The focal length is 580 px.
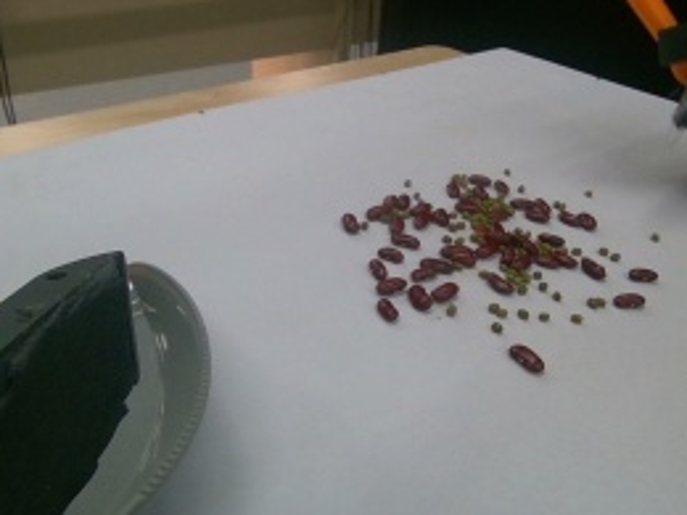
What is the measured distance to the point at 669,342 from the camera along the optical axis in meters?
0.259

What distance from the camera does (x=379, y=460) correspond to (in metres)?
0.200

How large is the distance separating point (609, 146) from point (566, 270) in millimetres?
196

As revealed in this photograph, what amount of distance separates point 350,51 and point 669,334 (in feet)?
5.714

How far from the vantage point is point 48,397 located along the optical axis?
0.223ft

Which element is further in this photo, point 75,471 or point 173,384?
point 173,384

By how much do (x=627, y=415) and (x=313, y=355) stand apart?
128mm

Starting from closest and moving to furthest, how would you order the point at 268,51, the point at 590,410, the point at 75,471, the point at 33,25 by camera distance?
the point at 75,471, the point at 590,410, the point at 33,25, the point at 268,51

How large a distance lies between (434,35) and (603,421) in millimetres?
1322

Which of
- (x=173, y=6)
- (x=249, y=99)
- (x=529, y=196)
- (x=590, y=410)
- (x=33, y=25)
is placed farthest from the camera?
(x=173, y=6)

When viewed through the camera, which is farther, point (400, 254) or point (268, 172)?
point (268, 172)

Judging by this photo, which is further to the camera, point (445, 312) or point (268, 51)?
point (268, 51)

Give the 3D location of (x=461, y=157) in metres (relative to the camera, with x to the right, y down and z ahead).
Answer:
(0.086, -0.073, 0.417)

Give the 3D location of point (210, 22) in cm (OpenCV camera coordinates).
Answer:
(-36.4, -64.2, 157.5)

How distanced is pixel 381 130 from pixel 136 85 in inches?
50.93

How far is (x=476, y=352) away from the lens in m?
0.248

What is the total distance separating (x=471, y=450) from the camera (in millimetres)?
206

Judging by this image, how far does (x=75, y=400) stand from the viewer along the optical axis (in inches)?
2.87

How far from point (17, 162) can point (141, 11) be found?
49.50 inches

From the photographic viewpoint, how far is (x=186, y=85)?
1.631m

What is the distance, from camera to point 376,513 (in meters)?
0.184

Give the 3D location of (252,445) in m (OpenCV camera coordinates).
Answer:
(-0.032, 0.067, 0.204)

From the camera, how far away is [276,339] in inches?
9.81
